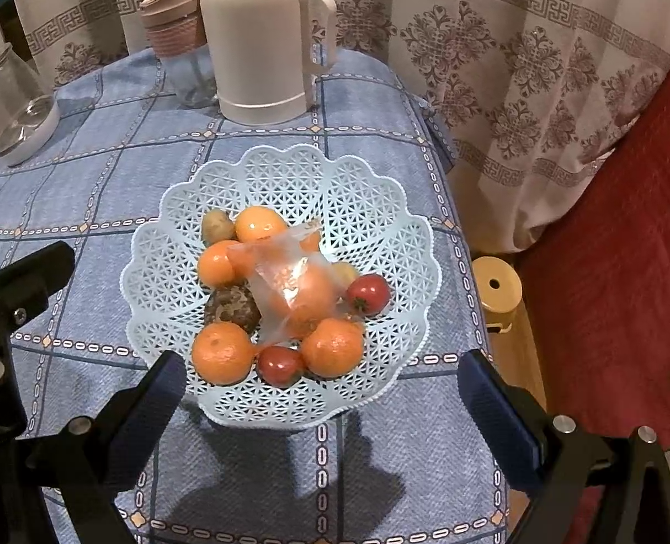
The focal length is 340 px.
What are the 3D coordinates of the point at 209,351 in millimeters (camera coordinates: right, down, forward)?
(-73, 47, 188)

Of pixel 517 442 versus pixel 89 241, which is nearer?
pixel 517 442

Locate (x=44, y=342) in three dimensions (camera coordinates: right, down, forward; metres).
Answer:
(-0.267, 0.069, 0.225)

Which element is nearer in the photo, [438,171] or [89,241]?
[89,241]

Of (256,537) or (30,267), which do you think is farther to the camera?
(256,537)

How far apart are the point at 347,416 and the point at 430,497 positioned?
8.4cm

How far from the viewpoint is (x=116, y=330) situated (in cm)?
23.7

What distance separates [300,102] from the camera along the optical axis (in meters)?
0.372

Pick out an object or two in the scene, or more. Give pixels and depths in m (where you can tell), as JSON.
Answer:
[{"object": "dark brown mottled fruit", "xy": [232, 309], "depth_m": 0.224}, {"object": "pink-lidded cup", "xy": [174, 27], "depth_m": 0.278}, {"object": "small greenish-brown fruit", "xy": [218, 226], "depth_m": 0.250}, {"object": "white thermos jug", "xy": [262, 30], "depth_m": 0.274}, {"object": "patterned curtain", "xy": [488, 36], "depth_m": 0.478}, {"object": "clear plastic bag", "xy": [298, 284]}]

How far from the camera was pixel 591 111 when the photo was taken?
53.1 cm

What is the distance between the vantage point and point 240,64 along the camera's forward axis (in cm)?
30.9

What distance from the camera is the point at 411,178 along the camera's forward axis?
0.331m

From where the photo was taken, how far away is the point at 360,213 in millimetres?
274

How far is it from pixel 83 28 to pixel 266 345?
680mm

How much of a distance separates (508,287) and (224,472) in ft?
3.158

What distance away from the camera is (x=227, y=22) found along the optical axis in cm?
26.3

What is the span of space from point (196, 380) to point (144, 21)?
0.389 metres

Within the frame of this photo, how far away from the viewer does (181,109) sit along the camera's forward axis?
15.52 inches
